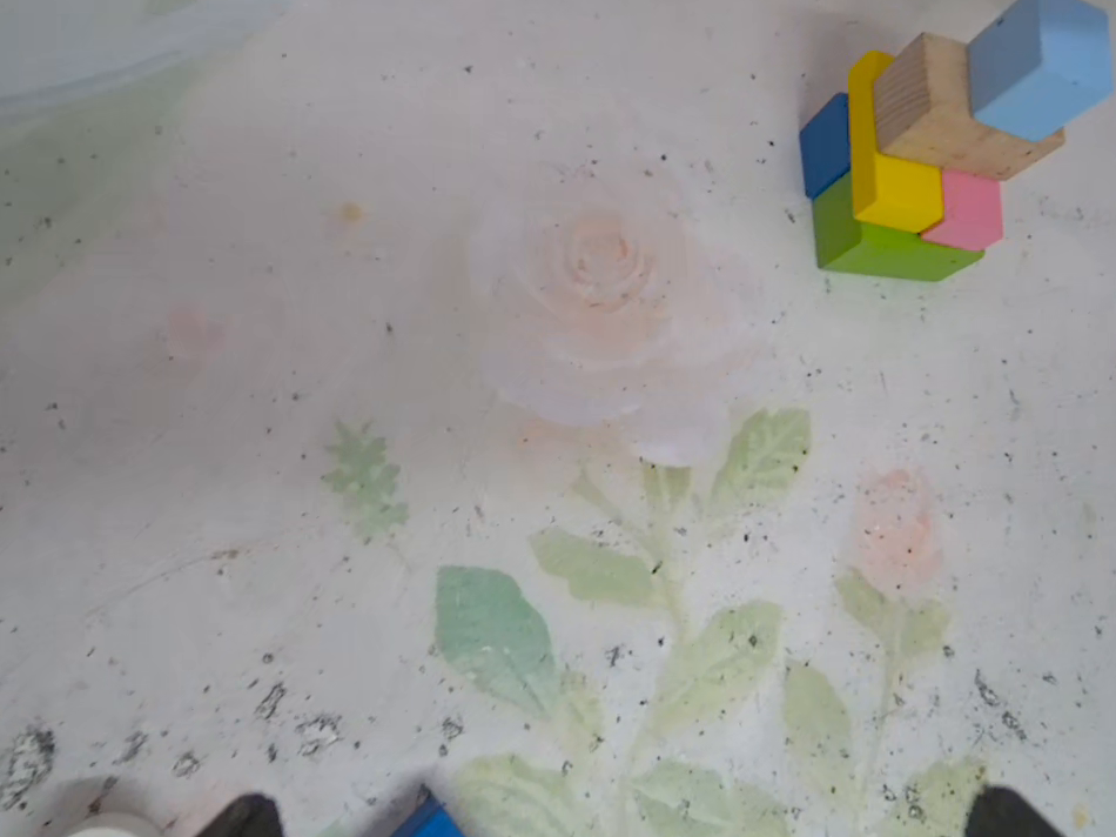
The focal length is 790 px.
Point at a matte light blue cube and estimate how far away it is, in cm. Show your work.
Pixel: (1046, 47)
Edges: (998, 18), (1082, 112)
Size in pixels = √((1082 - 998)² + (112 - 18)²) = 126 px
Physical size ≈ 3.9 cm
Distance = focal length × physical size / size in pixels = 790 × 3.9 / 126 = 24.5 cm
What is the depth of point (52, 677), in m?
0.208
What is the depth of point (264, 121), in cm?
25.9
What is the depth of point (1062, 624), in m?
0.331
